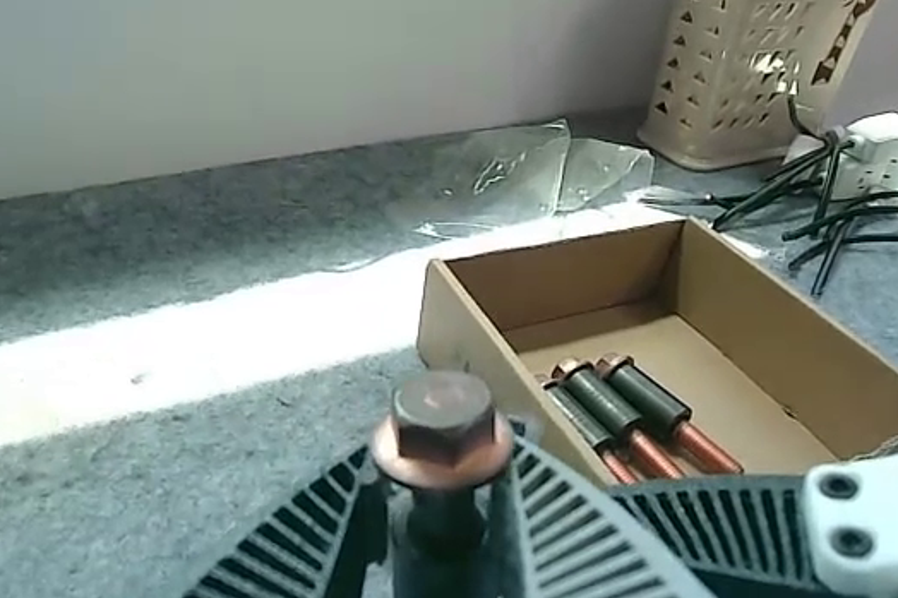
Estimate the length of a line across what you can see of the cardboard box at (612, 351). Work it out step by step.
True size ≈ 18.1 cm
Opposite edges: (424, 360), (861, 341)
Size in pixels = √((861 − 424)² + (360 − 341)²) = 437 px
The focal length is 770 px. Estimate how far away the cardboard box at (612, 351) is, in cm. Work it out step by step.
Distance = focal length × true size ÷ size in pixels = 770 × 18.1 ÷ 437 = 31.9 cm
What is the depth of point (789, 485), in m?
0.128
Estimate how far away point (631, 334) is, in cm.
40.0
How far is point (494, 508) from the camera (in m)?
0.114
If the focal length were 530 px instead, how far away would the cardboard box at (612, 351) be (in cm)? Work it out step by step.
Distance = focal length × true size ÷ size in pixels = 530 × 18.1 ÷ 437 = 22.0 cm
